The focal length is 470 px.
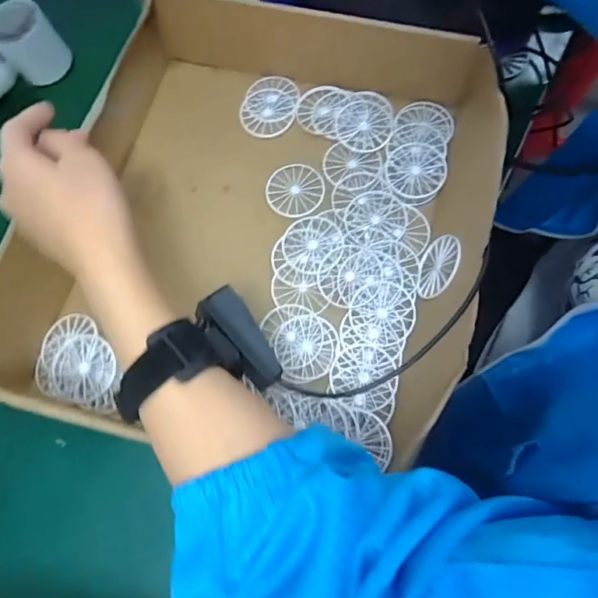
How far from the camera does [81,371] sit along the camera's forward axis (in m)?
0.363

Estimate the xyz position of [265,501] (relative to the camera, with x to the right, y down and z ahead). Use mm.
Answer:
(-15, 92, 213)

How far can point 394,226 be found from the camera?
390 millimetres

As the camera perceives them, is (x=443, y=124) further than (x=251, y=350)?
Yes

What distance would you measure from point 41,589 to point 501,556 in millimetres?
359

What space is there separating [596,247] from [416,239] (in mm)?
129

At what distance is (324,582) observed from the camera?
0.187m

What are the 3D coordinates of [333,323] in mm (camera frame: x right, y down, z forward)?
(28, 20, 377)

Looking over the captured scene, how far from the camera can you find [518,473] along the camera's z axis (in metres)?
0.276

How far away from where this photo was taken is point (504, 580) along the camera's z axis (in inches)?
6.78

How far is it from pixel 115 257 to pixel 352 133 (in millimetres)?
240

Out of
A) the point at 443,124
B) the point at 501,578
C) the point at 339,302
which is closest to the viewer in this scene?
the point at 501,578

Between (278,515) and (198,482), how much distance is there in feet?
0.150

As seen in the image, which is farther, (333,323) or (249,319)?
(333,323)

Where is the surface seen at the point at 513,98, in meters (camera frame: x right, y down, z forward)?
(0.206, -0.192, 0.449)

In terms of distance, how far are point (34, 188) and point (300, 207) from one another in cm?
20.3

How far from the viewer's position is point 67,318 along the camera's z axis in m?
0.385

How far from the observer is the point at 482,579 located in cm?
17.6

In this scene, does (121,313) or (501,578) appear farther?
(121,313)

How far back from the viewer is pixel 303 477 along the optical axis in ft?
0.702

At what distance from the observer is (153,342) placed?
0.832 ft

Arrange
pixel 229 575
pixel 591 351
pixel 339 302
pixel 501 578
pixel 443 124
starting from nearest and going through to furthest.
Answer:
pixel 501 578 → pixel 229 575 → pixel 591 351 → pixel 339 302 → pixel 443 124

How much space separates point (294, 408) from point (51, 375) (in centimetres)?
19.4
